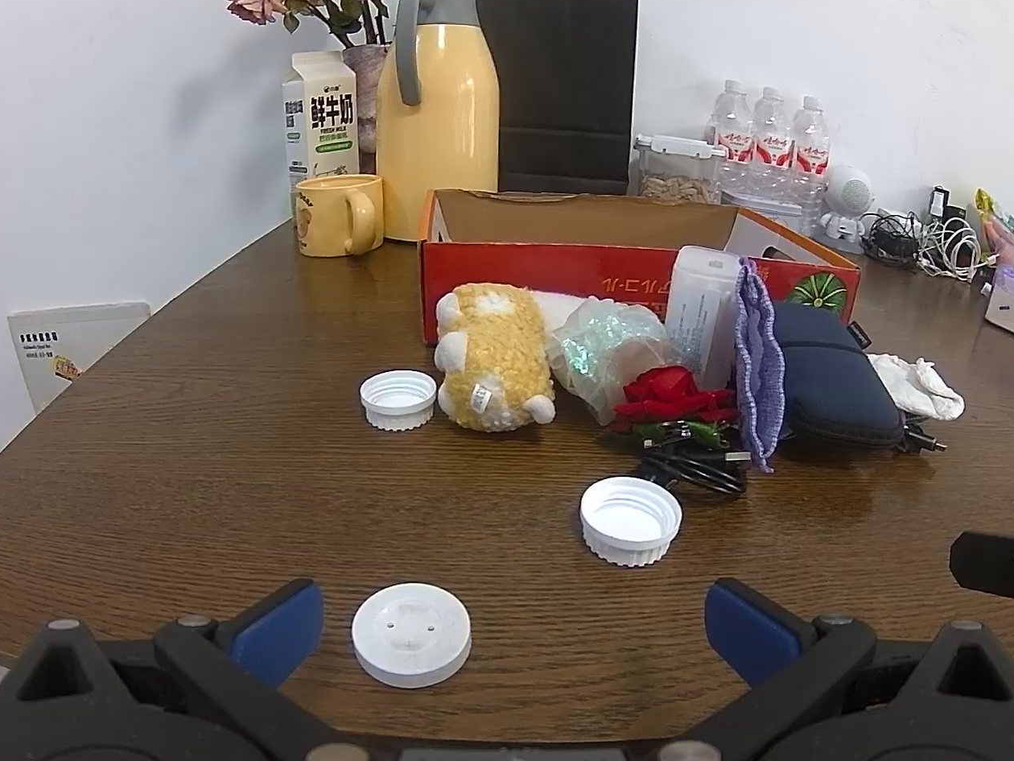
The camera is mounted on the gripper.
Which is nearest the camera out of the yellow plush toy located at (496,357) and the red cardboard box located at (601,277)? Tell me briefly. -> Should be the yellow plush toy.
How wide does the hand have to open to take the yellow plush toy located at (496,357) (metres)? Tell me briefly. -> Probably around 0.056 metres.
How far away does the wooden table located at (199,462) sit from the point where this was shot (metres)? Tell me briefly. -> Maybe 0.280 metres.
